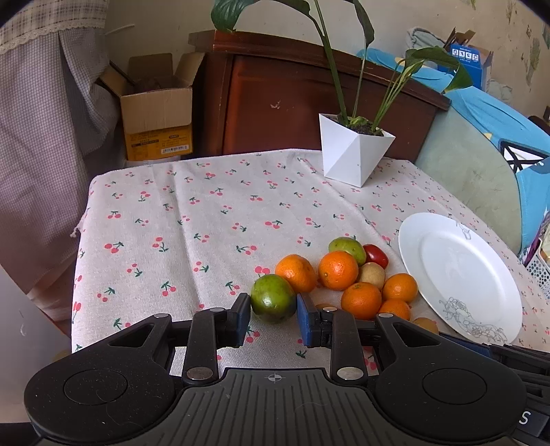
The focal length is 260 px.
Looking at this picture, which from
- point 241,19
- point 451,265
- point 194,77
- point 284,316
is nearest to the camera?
point 284,316

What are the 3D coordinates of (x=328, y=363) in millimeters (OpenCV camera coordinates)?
(35, 85, 156)

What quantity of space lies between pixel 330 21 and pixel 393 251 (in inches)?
28.60

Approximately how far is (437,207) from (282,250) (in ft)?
0.982

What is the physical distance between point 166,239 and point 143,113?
0.283m

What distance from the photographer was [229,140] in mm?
337

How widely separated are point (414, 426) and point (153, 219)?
0.242 meters

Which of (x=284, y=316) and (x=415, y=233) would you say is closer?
(x=284, y=316)

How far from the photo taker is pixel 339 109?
35.8cm

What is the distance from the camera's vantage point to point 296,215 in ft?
0.894

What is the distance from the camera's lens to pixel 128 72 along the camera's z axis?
0.476 metres

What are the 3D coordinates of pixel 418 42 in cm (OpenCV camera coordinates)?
(41.1, -56.4, 49.2)

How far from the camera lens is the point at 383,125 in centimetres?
41.4

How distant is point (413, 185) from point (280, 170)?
247 millimetres

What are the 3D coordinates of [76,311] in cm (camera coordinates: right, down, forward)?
(-14.5, 5.4, 13.9)

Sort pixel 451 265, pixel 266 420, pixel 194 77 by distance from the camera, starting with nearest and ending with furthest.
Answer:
pixel 266 420, pixel 451 265, pixel 194 77

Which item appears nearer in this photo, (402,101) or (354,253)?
(354,253)

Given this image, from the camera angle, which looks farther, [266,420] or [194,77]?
[194,77]

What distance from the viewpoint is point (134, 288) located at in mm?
164

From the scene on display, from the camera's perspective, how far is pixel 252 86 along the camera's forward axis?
0.944ft

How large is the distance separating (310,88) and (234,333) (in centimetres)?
33.5

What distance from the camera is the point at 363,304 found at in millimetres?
172

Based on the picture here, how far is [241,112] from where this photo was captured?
310 millimetres
